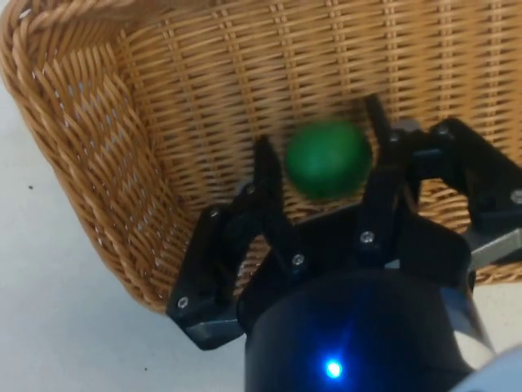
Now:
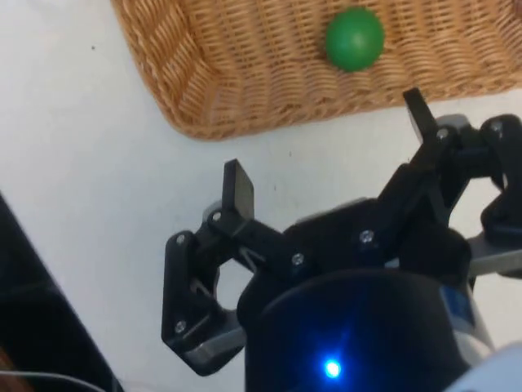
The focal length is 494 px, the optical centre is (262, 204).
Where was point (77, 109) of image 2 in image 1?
[11, 252]
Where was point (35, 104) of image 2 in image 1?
out of view
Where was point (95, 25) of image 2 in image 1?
[33, 160]
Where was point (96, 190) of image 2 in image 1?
[39, 338]
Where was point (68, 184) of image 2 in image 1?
[3, 330]
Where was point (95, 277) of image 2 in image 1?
out of view
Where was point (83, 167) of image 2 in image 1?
[21, 313]
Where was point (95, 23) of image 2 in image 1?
[33, 157]
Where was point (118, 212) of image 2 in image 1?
[68, 360]
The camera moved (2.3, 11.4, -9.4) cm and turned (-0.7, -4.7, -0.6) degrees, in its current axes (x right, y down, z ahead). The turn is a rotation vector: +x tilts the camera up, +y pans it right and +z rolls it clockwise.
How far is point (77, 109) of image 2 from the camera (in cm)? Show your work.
Same point in image 1: (11, 252)
Lens distortion: small
Corrected for the turn = (11, 252) rotated by (0.7, 4.7, 0.6) degrees = (60, 242)
Disparity in y = 242 − 109 = 133 px
Pixels from centre = 242 − 204 = 38 px
Depth = (focal length × move down − pixels from centre × move ahead) / disparity = (494 × 11.4 − 38 × (-9.4)) / 133 = (5631.6 − (-357.2)) / 133 = 5988.8 / 133 = 45.0 cm
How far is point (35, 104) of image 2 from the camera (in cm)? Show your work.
Same point in image 1: out of view, so can't triangulate
Depth by eye ≈ 46.1 cm
